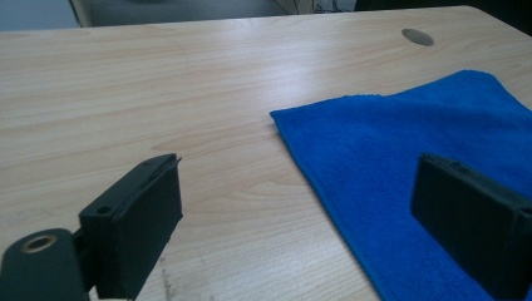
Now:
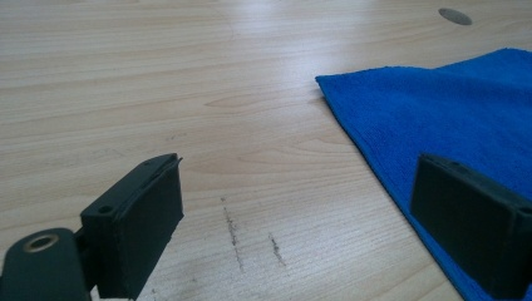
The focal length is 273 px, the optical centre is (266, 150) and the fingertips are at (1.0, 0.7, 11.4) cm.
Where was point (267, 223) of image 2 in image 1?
[209, 285]
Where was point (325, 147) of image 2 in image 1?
[278, 190]
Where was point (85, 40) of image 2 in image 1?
[24, 80]
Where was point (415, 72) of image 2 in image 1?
[375, 100]
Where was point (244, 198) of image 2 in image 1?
[185, 257]
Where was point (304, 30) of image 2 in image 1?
[264, 58]
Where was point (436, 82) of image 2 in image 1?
[395, 110]
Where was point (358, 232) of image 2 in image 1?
[308, 287]
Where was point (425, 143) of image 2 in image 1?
[384, 178]
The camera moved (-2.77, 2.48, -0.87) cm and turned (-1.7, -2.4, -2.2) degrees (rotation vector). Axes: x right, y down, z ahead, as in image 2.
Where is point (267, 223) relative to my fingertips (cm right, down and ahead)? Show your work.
Match in image 1: (209, 285)
Lens distortion: small
With the camera's turn undone = (209, 285) rotated by (1.7, 2.4, 2.2) degrees = (217, 272)
Disparity in x = 217 - 267 = -50 px
Pixels from centre = 217 - 266 = -49 px
Depth = (focal length × move right - pixels from centre × move ahead) / disparity = (273 × (-2.77) - (-49) × (-0.87)) / (-50) = (-756.21 - 42.63) / (-50) = -798.84 / (-50) = 16.0 cm
Right of the camera = (x - centre x) × depth / focal length = (267 - 266) × 16.0 / 273 = 0.1 cm
Down from the camera = (y - centre y) × depth / focal length = (223 - 150) × 16.0 / 273 = 4.3 cm
Offset = (right, down, depth) - fingertips = (0.1, 4.3, 16.0) - (1.0, 0.7, 11.4) = (-0.9, 3.6, 4.6) cm
Between the fingers? no
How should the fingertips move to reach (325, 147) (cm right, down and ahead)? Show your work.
Match in image 1: (278, 190)
Lens distortion: small
With the camera's turn undone = (278, 190) rotated by (1.7, 2.4, 2.2) degrees = (288, 183)
Disparity in x = 288 - 325 = -37 px
Pixels from centre = 288 - 266 = 22 px
Depth = (focal length × move right - pixels from centre × move ahead) / disparity = (273 × (-2.77) - 22 × (-0.87)) / (-37) = (-756.21 - (-19.14)) / (-37) = -737.07 / (-37) = 19.9 cm
Right of the camera = (x - centre x) × depth / focal length = (325 - 266) × 19.9 / 273 = 4.3 cm
Down from the camera = (y - centre y) × depth / focal length = (147 - 150) × 19.9 / 273 = -0.2 cm
Offset = (right, down, depth) - fingertips = (4.3, -0.2, 19.9) - (1.0, 0.7, 11.4) = (3.3, -0.9, 8.5) cm
Between the fingers? no
